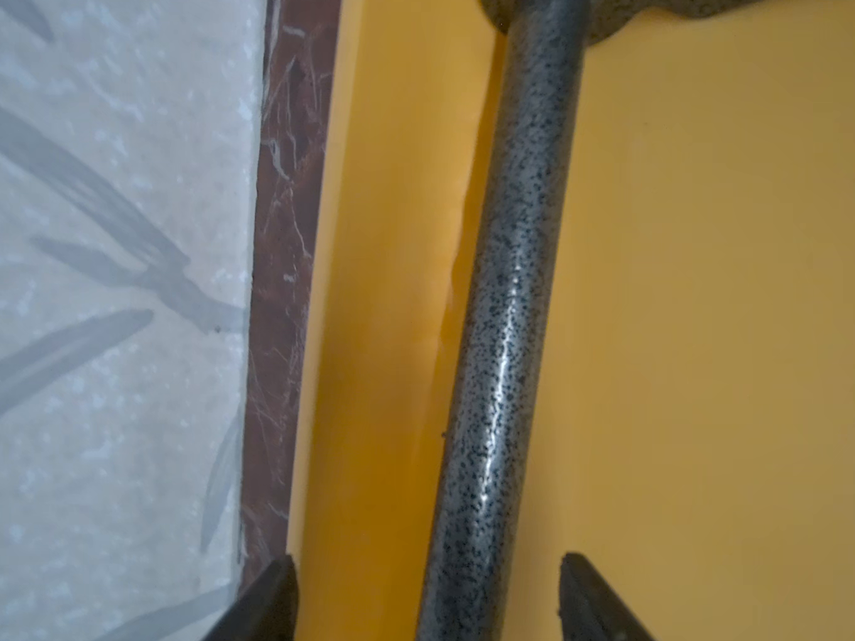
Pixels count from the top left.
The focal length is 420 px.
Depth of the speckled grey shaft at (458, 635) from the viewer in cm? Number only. 10.0
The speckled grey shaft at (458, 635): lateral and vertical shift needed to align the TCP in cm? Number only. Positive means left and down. -0.7, 1.6
